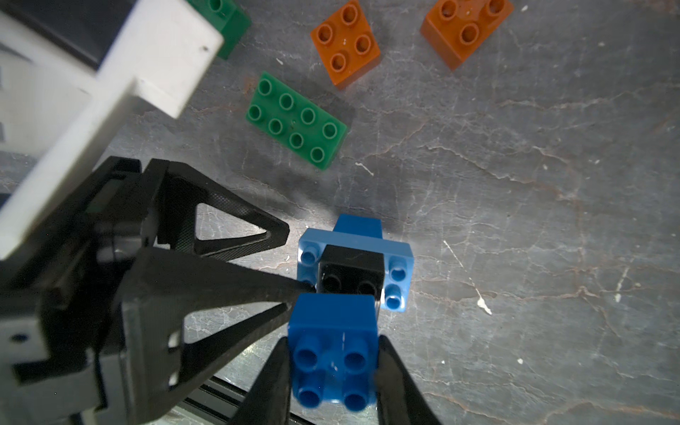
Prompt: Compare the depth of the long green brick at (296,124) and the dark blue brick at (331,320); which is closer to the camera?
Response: the dark blue brick

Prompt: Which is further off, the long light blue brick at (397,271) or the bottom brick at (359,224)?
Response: the bottom brick

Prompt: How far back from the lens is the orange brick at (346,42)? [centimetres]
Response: 13.9 centimetres

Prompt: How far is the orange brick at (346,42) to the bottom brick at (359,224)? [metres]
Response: 0.105 metres

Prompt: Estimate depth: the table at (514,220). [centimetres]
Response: 16.5 centimetres

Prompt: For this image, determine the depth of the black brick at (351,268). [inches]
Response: 4.5 inches

